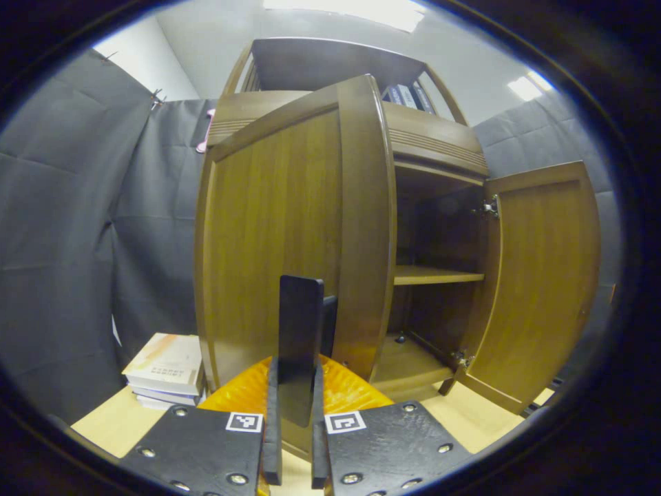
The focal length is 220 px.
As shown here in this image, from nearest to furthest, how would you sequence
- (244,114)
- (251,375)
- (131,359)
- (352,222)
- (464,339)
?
1. (251,375)
2. (352,222)
3. (244,114)
4. (464,339)
5. (131,359)

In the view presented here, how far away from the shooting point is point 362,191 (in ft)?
0.468

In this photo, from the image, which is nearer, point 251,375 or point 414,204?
point 251,375

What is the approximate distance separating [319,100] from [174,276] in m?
0.974

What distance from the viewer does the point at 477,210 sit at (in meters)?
0.456

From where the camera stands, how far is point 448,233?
1.931ft

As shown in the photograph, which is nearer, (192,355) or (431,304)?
(192,355)

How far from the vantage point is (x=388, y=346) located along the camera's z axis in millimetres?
660

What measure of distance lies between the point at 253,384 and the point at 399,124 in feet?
1.678

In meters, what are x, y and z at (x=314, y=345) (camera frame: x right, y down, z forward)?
(-0.007, 0.057, 0.103)

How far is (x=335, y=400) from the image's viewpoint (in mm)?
80

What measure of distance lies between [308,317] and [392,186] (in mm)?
101

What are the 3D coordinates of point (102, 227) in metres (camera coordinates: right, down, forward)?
(-0.918, -0.106, 0.532)

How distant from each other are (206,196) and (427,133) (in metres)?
0.469

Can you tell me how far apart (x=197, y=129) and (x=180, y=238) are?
69.8 cm

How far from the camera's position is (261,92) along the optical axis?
33.9cm

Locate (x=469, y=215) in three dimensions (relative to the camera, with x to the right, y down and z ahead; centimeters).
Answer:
(37.1, -9.4, 49.0)

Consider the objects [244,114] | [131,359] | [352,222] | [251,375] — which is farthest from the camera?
[131,359]

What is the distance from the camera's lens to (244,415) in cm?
6.0

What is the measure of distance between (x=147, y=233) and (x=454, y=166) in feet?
3.712

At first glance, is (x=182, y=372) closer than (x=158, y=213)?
Yes

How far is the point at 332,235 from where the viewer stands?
161mm

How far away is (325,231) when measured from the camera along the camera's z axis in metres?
0.163
